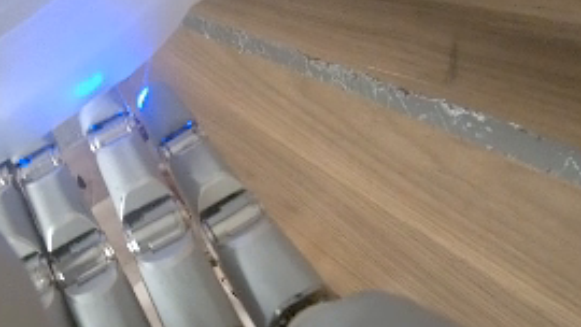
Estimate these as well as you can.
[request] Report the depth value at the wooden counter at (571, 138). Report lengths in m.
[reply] roughly 0.275 m
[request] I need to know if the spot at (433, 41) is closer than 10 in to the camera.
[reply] no
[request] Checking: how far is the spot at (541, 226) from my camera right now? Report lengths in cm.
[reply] roughly 31.1 cm
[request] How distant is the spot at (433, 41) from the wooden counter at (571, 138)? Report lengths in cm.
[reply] roughly 7.7 cm
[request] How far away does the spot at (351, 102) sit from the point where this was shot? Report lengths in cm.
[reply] roughly 38.5 cm
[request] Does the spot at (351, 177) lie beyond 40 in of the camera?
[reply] no
